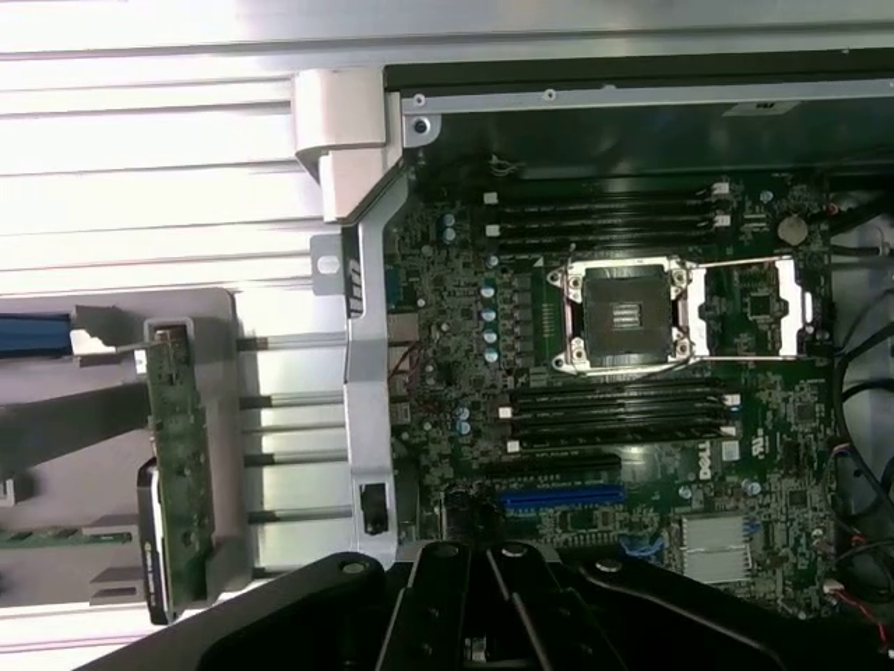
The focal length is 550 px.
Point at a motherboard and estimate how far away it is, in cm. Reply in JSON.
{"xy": [609, 350], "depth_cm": 36.2}
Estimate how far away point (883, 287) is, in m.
0.376
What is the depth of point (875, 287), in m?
0.376
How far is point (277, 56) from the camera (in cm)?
36.8
